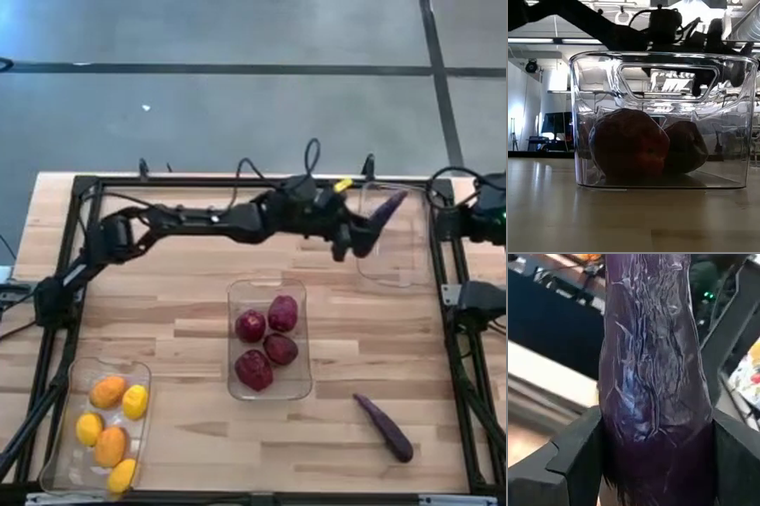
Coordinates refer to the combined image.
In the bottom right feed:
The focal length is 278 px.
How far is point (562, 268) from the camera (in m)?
1.230
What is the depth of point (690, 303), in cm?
8.9
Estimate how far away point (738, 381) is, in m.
3.575
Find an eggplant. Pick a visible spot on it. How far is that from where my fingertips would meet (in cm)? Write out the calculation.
Where the fingertips would meet: at (655, 421), depth ≈ 11.0 cm
Eggplant: at (654, 362), depth ≈ 8.4 cm
Forward = object depth − fingertip depth = 8.4 − 11.0 = -2.6 cm
Right of the fingertips ≈ -0.3 cm
Down from the fingertips ≈ -2.2 cm
Distance = √(forward² + right² + down²) = √((-2.6)² + (-0.3)² + (-2.2)²) = 3.4 cm
